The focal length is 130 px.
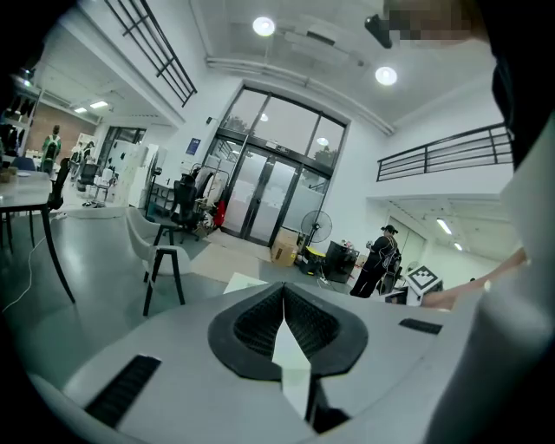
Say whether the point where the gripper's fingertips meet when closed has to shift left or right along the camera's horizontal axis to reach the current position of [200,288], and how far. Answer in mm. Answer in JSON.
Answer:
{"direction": "left", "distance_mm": 879}

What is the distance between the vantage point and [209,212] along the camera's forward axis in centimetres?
284.4

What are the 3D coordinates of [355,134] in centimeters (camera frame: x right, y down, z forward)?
(221.7, -250.9, 316.1)

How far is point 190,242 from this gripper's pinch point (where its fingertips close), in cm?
254.1

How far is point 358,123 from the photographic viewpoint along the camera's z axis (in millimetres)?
3133

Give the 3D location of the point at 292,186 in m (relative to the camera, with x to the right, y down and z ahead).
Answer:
(0.339, -0.903, 3.448)

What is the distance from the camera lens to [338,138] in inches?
136.76

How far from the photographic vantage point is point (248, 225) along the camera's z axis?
3.383 metres

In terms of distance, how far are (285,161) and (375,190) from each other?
261.7cm

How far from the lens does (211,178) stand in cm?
256.6

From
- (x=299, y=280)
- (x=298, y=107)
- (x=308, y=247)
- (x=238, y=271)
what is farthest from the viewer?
(x=298, y=107)

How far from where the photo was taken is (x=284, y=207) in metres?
3.477

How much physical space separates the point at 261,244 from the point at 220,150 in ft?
9.189

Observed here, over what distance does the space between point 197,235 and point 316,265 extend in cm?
251.9

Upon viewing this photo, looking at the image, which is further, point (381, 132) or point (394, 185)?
point (381, 132)

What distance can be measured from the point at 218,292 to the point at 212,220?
6.277 feet

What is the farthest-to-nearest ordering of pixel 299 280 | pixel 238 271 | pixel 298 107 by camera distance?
pixel 298 107 → pixel 299 280 → pixel 238 271

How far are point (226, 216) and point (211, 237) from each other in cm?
79.3

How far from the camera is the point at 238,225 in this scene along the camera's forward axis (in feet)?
11.004

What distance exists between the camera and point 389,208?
11.567 feet

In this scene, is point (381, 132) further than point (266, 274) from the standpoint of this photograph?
Yes

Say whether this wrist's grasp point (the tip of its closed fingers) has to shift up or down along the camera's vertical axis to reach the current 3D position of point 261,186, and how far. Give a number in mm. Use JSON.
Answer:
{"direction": "up", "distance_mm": 931}

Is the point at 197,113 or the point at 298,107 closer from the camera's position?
the point at 197,113

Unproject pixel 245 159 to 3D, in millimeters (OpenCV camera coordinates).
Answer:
(-901, -1593, 3209)

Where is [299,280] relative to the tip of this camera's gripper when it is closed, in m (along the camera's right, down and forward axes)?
(0.354, 1.083, 2.175)

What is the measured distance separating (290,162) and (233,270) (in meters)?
2.953

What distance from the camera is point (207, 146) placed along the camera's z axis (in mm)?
2924
